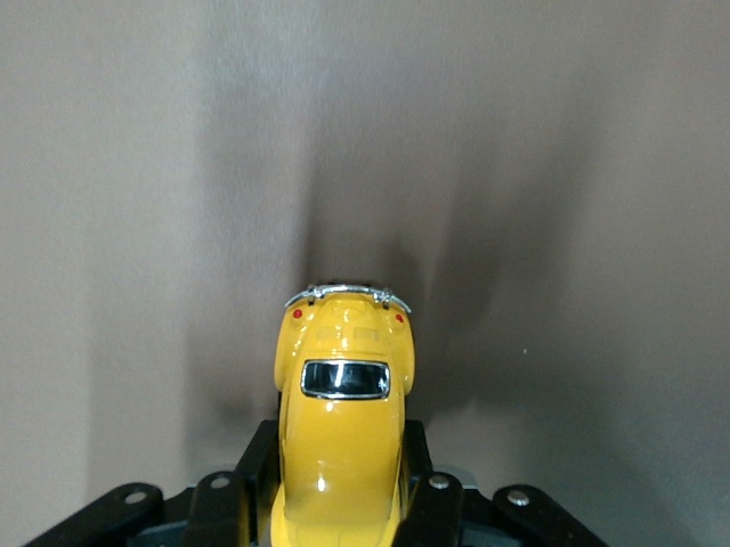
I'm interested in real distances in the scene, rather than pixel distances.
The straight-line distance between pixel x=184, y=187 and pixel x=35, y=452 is 11.6 centimeters.
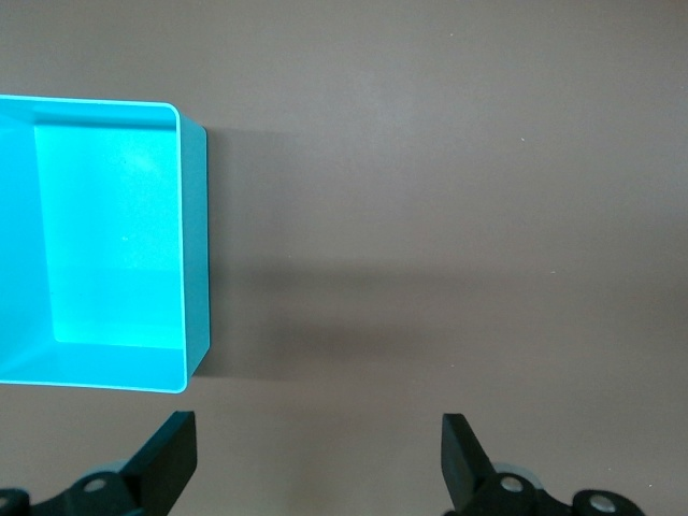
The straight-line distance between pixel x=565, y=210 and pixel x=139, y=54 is 57.0 centimeters.
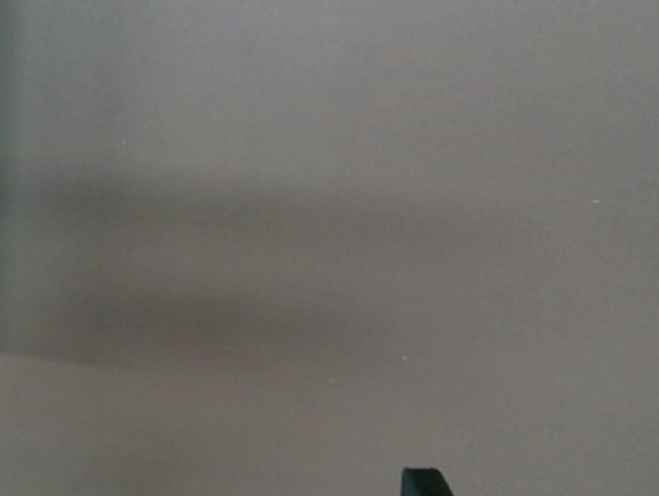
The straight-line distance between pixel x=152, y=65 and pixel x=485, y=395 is 35.9 centimeters.
